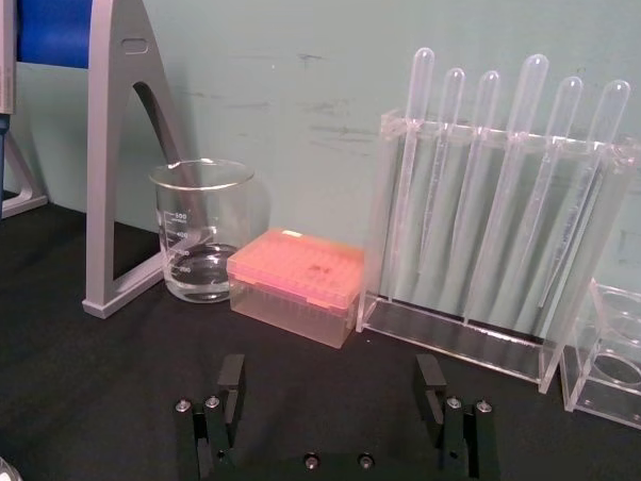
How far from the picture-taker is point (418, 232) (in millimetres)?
377

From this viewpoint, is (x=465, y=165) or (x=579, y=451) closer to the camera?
(x=579, y=451)

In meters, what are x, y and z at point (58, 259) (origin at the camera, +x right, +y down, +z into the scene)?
(-0.286, 0.020, 0.447)

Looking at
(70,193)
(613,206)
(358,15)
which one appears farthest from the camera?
(70,193)

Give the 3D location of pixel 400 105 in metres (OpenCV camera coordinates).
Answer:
(0.067, -0.112, 0.348)

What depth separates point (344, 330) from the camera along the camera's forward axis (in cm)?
34.2

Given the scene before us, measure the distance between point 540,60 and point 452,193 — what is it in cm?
11.5

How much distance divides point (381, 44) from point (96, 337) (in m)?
0.334

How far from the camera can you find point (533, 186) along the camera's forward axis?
32.7cm

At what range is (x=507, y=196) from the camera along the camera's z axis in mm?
334

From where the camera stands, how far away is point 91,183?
33.8cm

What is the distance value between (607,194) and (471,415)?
213 mm

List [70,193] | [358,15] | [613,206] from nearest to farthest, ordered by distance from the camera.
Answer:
[613,206] → [358,15] → [70,193]

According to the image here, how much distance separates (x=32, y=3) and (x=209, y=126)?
0.570 ft

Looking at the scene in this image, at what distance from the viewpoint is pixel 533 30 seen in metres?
0.290

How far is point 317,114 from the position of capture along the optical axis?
1.243ft

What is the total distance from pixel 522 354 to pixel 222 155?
0.340m

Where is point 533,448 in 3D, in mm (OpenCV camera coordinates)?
(137, 134, 273)

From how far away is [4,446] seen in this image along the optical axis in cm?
24.9

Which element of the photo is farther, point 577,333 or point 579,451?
point 577,333

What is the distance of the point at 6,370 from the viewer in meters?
0.302

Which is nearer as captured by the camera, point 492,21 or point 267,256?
point 492,21

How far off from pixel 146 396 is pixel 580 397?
308 millimetres
